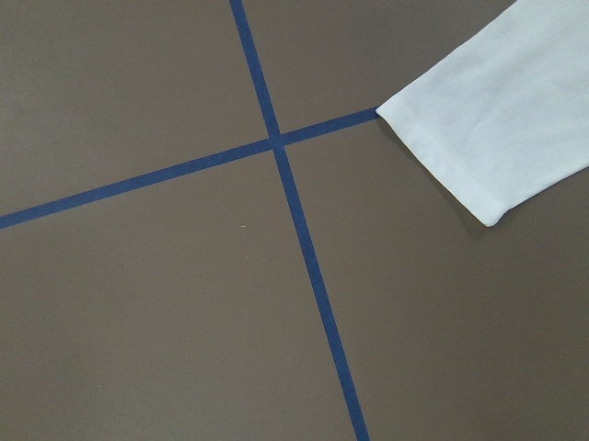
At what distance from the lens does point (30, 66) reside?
35.9cm

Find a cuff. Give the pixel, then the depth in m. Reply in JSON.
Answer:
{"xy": [444, 169], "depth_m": 0.344}

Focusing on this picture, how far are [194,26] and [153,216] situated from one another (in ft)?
0.53

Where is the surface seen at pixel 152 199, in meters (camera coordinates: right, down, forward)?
(-0.117, -0.019, 0.351)

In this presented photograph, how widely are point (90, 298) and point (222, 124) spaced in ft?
0.58

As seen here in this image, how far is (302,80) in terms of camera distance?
35.2cm

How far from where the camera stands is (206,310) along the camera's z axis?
0.35 m

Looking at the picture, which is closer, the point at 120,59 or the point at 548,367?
the point at 548,367

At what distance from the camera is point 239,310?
1.132ft

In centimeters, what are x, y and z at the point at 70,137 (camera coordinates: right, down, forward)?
(-18.7, -7.1, 35.5)

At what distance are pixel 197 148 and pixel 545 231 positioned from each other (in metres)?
0.29

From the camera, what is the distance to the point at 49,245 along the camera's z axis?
1.155 feet

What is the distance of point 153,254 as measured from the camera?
34.9cm

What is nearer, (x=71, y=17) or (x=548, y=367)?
(x=548, y=367)

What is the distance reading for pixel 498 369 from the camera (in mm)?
337

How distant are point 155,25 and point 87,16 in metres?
0.06

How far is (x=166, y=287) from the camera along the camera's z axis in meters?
0.35
